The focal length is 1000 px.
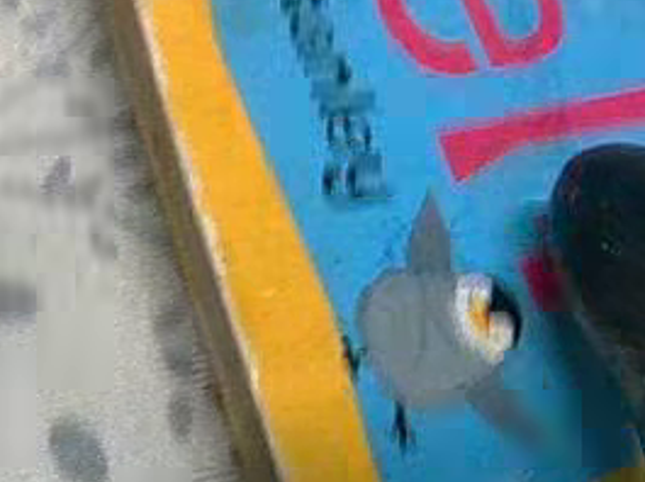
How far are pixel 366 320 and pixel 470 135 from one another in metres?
0.03

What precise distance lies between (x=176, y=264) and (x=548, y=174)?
0.04 meters

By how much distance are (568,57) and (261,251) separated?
0.159 ft

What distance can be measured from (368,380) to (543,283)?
2.4cm

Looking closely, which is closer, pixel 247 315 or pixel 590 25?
pixel 247 315

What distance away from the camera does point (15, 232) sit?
109mm

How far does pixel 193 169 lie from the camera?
100 millimetres

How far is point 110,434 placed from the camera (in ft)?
0.34

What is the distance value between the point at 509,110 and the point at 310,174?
27 mm

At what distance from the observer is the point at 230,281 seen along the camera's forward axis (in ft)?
0.32

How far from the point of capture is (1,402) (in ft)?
0.34

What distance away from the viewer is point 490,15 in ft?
0.39

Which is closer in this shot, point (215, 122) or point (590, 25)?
point (215, 122)

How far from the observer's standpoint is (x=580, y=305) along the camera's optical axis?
0.10 m

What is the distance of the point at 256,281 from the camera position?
9.9 centimetres

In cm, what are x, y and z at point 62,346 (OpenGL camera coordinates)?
(-2.8, -1.1, -10.7)

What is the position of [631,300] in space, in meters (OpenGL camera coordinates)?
(0.027, -0.005, -0.093)

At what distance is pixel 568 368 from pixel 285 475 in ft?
0.11

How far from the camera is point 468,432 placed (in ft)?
0.34

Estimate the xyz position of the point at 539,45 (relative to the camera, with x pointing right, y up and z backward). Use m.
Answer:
(0.026, 0.024, -0.122)

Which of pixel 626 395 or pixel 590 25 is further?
pixel 590 25
